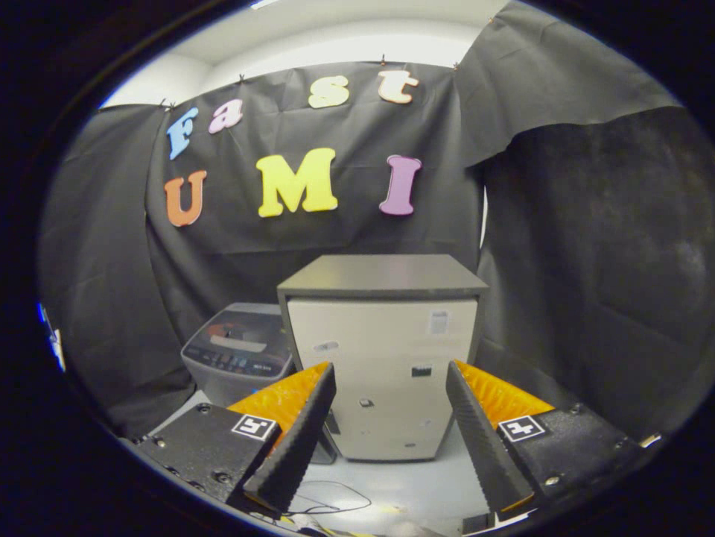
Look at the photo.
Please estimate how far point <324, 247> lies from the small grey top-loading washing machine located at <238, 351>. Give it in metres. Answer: 0.618 metres
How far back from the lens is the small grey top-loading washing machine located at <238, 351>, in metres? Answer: 0.576 metres
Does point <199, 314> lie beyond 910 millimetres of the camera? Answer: yes
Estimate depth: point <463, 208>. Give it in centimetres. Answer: 88.9 centimetres
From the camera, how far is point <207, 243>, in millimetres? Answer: 1040 millimetres
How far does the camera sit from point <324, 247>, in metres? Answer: 1.036 metres
